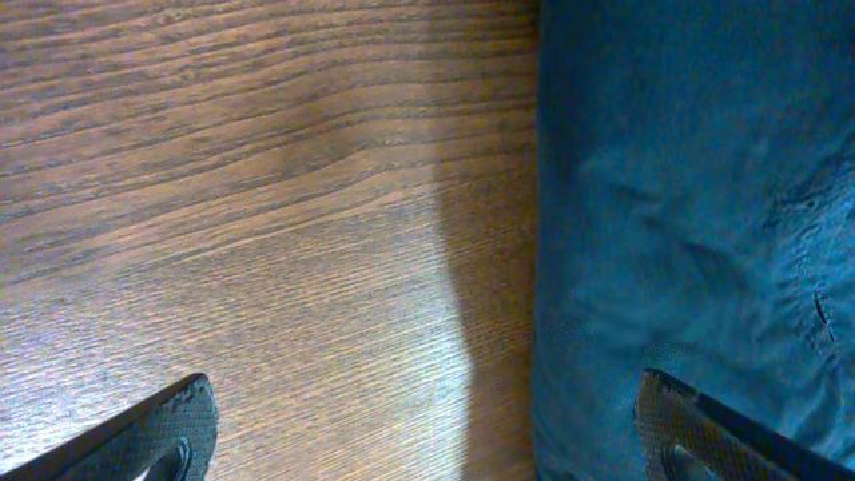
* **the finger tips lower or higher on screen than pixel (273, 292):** lower
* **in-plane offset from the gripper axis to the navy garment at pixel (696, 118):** right: 0.093 m / up: 0.045 m
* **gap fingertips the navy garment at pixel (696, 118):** 0.131 m
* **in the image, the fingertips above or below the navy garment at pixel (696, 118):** below
